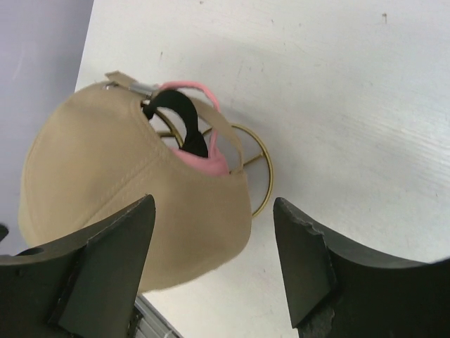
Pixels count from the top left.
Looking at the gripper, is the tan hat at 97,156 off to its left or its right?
left
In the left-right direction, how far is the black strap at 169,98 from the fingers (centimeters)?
3 cm to the left
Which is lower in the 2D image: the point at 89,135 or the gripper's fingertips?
the gripper's fingertips
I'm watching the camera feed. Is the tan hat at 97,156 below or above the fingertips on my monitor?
above
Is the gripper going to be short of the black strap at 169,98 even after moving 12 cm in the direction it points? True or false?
false
